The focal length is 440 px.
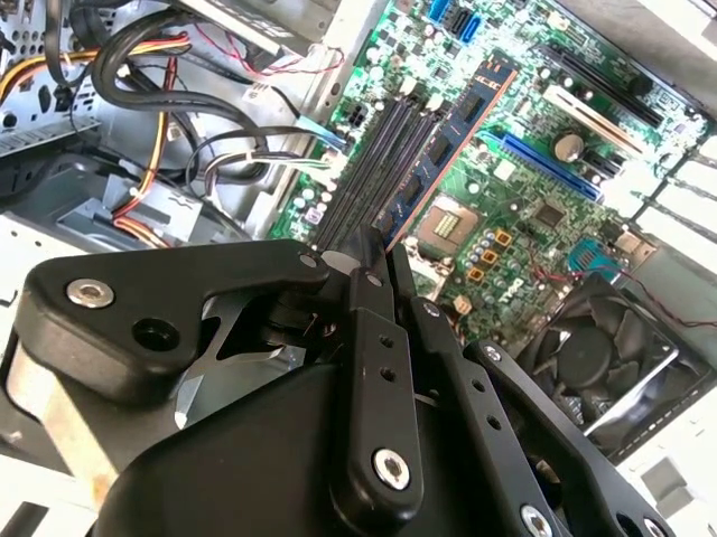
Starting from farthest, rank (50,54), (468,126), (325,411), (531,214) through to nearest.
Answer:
(531,214) → (50,54) → (468,126) → (325,411)

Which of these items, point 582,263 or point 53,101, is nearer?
point 53,101

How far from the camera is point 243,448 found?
0.204ft

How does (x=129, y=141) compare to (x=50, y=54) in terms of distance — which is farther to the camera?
(x=129, y=141)

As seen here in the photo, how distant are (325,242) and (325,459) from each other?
0.945ft

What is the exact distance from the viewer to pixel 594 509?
80mm

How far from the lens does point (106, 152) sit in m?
0.287

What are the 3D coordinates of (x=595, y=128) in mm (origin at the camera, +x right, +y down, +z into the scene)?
(164, -96, 303)

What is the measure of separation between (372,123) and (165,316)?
270 millimetres

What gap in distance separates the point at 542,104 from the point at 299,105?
0.566ft

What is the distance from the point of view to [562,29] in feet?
0.941

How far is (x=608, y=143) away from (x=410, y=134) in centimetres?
14.7

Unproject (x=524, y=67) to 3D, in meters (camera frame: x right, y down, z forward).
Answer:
(0.114, -0.136, 0.299)

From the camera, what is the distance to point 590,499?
0.082 metres

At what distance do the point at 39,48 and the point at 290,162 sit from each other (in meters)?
0.145

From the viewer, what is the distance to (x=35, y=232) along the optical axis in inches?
7.68

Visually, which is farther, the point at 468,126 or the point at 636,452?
the point at 636,452

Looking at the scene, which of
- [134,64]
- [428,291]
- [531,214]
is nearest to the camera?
[134,64]

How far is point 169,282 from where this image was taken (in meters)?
0.079

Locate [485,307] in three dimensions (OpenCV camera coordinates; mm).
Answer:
(112, 35, 387)

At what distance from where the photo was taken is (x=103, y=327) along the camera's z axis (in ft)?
0.209

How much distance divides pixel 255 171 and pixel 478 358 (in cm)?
26.9

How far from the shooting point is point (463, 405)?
8.4 cm
